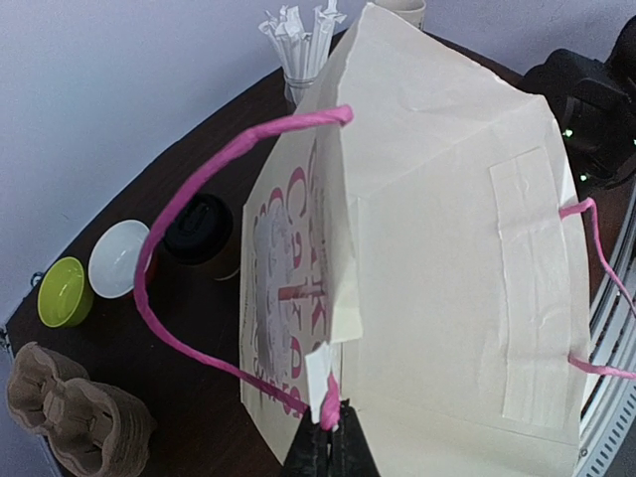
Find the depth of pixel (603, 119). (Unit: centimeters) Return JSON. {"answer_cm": 16.9}
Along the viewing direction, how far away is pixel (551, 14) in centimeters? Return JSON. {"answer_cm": 44.7}
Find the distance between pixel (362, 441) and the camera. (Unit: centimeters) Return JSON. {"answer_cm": 7.0}
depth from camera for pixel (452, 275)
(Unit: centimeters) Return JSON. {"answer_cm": 20.2}
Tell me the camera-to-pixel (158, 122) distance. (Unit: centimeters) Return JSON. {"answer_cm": 51.9}
